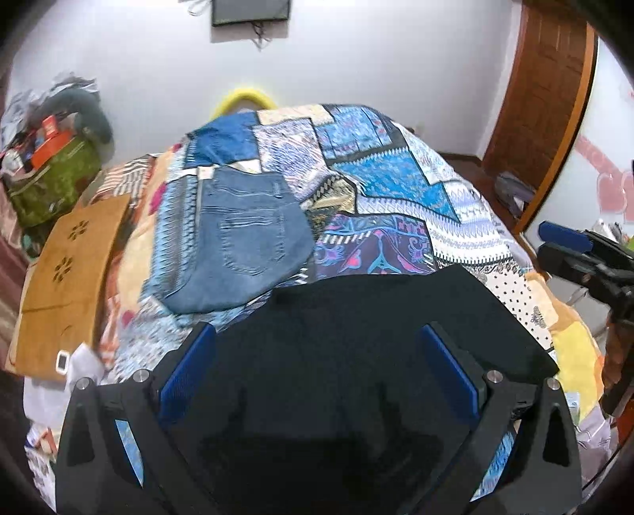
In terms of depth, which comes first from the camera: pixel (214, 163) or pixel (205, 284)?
Pixel (205, 284)
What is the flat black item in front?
It is a piece of black fabric that looks like a garment spread out flat.
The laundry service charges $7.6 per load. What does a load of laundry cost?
A load costs $7.6.
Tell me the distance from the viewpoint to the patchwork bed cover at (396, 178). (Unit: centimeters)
Approx. 46.3 cm
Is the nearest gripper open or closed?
It is open.
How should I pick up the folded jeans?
Grip them through all the folded layers and lift slowly so they don't unfold.
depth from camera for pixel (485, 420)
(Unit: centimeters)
Approx. 4.7 cm
